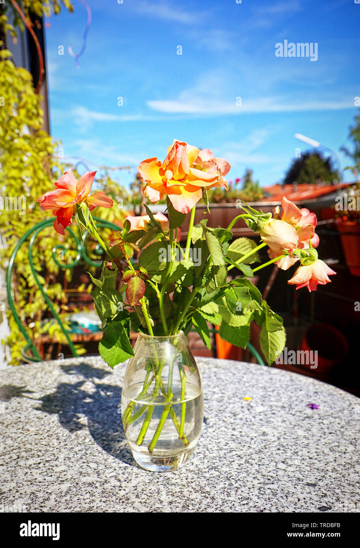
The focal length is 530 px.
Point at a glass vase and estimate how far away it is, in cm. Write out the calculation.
Pixel: (162, 403)
Endpoints: (162, 337), (162, 470)
Apparent size = 470 - 337 = 133 px
True size ≈ 16.9 cm
Distance from the camera = focal length · true size / apparent size = 530 · 16.9 / 133 = 67.3 cm
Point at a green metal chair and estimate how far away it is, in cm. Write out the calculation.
Pixel: (70, 265)
Endpoints: (10, 263), (263, 362)
Apparent size = √((263 - 10)² + (362 - 263)²) = 272 px
True size ≈ 63.1 cm
Distance from the camera = focal length · true size / apparent size = 530 · 63.1 / 272 = 123.0 cm
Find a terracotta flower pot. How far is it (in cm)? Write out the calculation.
Pixel: (325, 345)
Endpoints: (314, 324), (334, 365)
Apparent size = √((334 - 314)² + (365 - 324)²) = 46 px
True size ≈ 17.2 cm
Distance from the camera = focal length · true size / apparent size = 530 · 17.2 / 46 = 198.2 cm
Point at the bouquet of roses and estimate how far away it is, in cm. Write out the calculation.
Pixel: (184, 280)
Endpoints: (153, 463), (203, 151)
Apparent size = √((203 - 153)² + (463 - 151)²) = 316 px
True size ≈ 38.5 cm
Distance from the camera = focal length · true size / apparent size = 530 · 38.5 / 316 = 64.6 cm
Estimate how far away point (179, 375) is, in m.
0.664
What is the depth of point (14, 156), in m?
1.754
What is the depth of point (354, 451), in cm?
72.1
